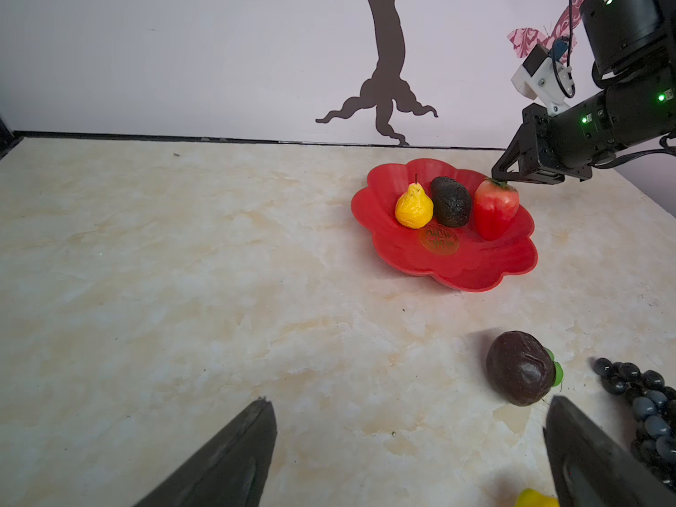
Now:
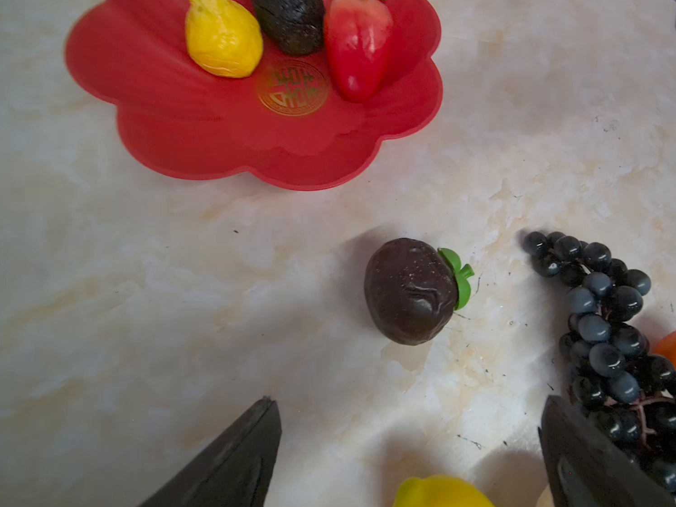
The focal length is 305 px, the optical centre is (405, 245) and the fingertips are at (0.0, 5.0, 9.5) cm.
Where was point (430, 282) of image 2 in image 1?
[539, 356]
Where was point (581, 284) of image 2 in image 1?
[642, 396]
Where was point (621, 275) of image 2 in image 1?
[675, 398]
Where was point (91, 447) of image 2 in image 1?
[314, 413]
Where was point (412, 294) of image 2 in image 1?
[528, 360]
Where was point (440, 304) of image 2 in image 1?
[545, 373]
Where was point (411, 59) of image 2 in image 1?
[518, 234]
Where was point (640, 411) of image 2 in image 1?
out of view
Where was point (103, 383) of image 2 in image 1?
[325, 376]
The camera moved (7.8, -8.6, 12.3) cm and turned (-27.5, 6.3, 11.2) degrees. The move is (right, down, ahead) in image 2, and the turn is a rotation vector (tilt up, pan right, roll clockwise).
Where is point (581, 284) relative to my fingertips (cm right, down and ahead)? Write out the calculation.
Match in image 1: (642, 396)
Lens distortion: small, but non-square pixels can throw off triangulation
Estimated depth ≈ 23.7 cm
Right of the camera ≈ 13.6 cm
Down from the camera ≈ 2.8 cm
From the fingertips = (right, down, depth) - fingertips = (13.6, 2.8, 23.7) - (0.0, 5.0, 9.5) = (13.6, -2.2, 14.2) cm
If I closed now, would that point be between the fingertips? no
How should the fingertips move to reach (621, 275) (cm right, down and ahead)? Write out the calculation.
Match in image 1: (675, 398)
Lens distortion: small, but non-square pixels can throw off triangulation
Estimated depth ≈ 21.7 cm
Right of the camera = (x - centre x) · depth / focal length = (621 - 405) · 21.7 / 305 = 15.4 cm
Down from the camera = (y - centre y) · depth / focal length = (275 - 245) · 21.7 / 305 = 2.1 cm
From the fingertips = (right, down, depth) - fingertips = (15.4, 2.1, 21.7) - (0.0, 5.0, 9.5) = (15.4, -2.9, 12.2) cm
If I closed now, would that point be between the fingertips? no
